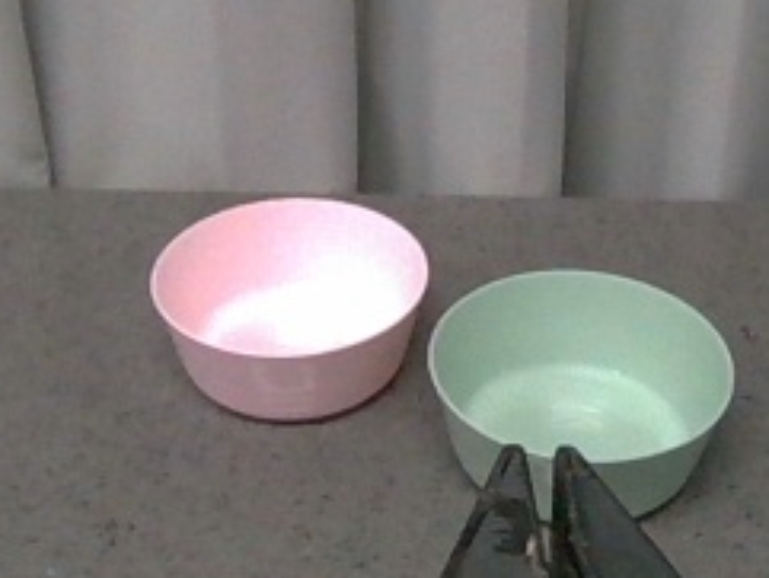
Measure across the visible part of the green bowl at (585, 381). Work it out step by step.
Physical span ≈ 11.8 cm
Opposite edges: (435, 392), (735, 392)
Apparent span = 735 − 435 = 300 px
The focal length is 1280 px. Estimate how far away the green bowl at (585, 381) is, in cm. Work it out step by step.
Depth = focal length × physical span / apparent span = 1280 × 11.8 / 300 = 50.3 cm
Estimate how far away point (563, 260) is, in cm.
65.4
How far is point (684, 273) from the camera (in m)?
0.642
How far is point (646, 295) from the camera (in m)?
0.543
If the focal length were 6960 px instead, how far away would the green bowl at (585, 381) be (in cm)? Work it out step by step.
Depth = focal length × physical span / apparent span = 6960 × 11.8 / 300 = 273.8 cm
